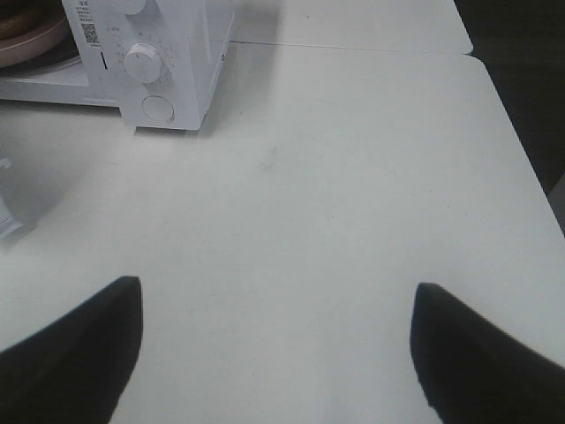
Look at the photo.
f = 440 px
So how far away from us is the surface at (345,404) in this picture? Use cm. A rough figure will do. 33 centimeters.
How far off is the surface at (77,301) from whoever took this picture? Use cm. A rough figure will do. 39 centimeters.
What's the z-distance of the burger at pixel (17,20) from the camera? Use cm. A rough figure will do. 54 centimeters.
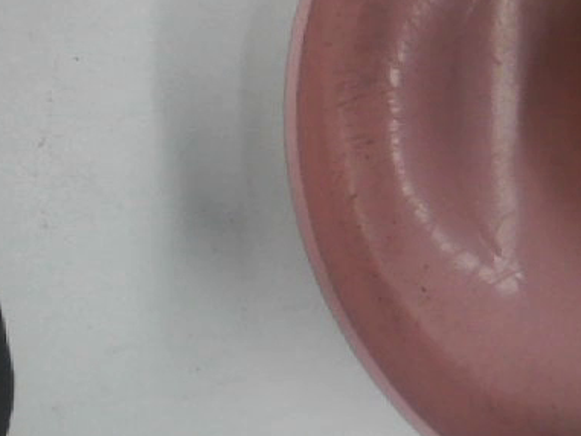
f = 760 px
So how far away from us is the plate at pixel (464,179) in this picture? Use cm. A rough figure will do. 20 centimeters.
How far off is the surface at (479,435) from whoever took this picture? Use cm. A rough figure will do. 21 centimeters.
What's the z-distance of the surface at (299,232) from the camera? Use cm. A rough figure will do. 20 centimeters.
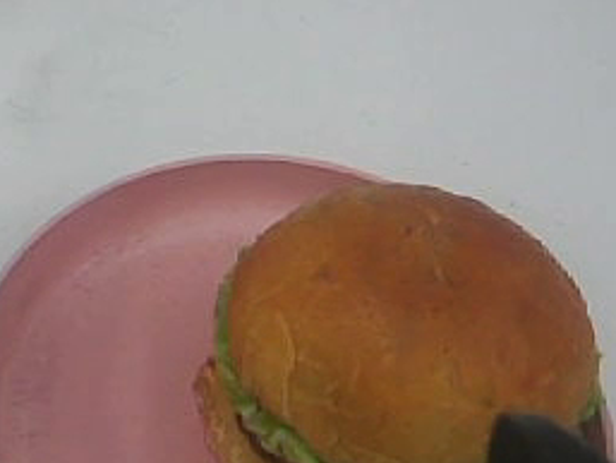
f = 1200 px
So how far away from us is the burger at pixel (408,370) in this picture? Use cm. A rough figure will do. 32 centimeters.
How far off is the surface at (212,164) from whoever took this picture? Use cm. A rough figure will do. 45 centimeters.
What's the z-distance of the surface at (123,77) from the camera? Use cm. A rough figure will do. 52 centimeters.
